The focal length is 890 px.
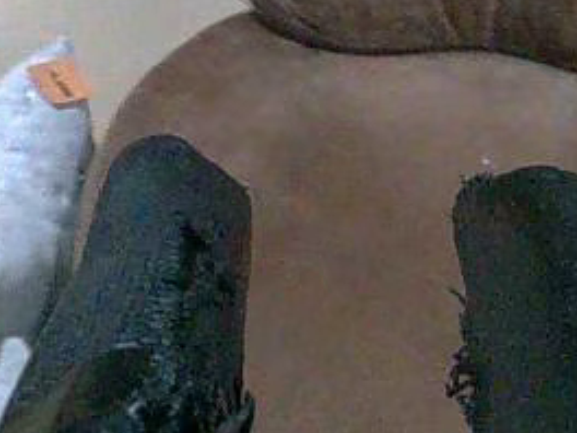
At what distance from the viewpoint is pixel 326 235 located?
607 mm

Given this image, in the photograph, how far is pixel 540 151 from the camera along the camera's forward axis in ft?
2.228

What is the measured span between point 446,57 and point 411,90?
0.063 metres

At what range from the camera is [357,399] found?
21.18 inches

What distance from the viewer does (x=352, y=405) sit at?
0.537 meters

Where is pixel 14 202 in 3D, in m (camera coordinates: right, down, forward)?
(-0.202, -0.011, 0.656)

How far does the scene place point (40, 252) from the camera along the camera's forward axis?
650 mm

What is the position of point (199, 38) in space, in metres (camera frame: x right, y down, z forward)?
(-0.078, -0.158, 0.776)

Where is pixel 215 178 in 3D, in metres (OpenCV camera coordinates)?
(-0.008, -0.004, 0.094)

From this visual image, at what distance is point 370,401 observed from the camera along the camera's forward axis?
53.7cm

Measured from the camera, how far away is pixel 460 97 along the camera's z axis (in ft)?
2.347

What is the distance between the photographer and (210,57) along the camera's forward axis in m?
0.744

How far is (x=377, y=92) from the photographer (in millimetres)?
710

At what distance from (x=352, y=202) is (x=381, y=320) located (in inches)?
3.73

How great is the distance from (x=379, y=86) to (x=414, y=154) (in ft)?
0.278
